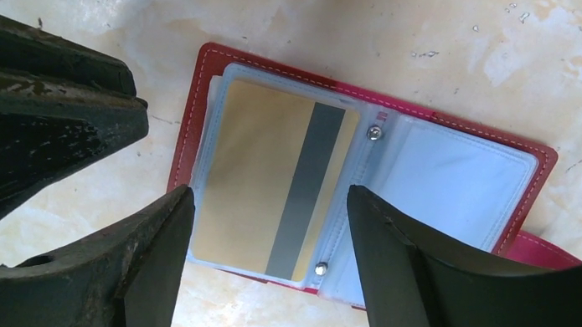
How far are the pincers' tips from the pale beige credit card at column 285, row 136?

2.5 centimetres

